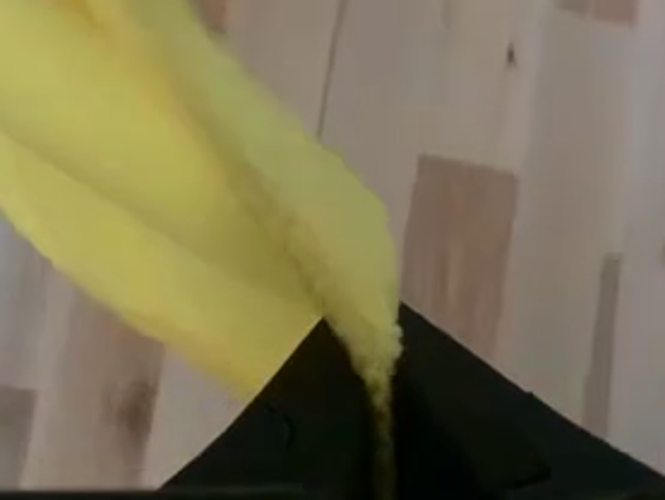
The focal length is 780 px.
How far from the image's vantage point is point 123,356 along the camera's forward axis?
11.48 inches

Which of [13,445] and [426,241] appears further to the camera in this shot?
[426,241]

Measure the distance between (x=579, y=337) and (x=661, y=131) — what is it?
0.099 meters

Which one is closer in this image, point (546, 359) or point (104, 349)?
point (104, 349)

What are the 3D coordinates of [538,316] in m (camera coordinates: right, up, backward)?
(0.086, -0.027, -0.334)

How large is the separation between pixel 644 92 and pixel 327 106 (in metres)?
0.145

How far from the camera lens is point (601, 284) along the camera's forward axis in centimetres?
34.1

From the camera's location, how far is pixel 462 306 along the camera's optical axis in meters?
0.325

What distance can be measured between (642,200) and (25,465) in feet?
0.900

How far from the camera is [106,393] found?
290 millimetres

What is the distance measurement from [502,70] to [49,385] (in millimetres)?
221

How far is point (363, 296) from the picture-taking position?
0.098 metres

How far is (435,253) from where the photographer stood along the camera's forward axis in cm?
32.2

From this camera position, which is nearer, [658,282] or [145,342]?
[145,342]

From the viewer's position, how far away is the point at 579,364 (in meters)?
0.338

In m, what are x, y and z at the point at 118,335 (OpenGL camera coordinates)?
(-0.081, -0.032, -0.291)

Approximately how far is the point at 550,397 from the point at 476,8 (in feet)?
0.546

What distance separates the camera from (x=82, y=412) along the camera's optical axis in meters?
0.288

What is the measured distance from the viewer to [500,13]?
329 millimetres

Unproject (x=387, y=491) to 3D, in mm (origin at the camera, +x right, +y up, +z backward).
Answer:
(6, -28, -93)
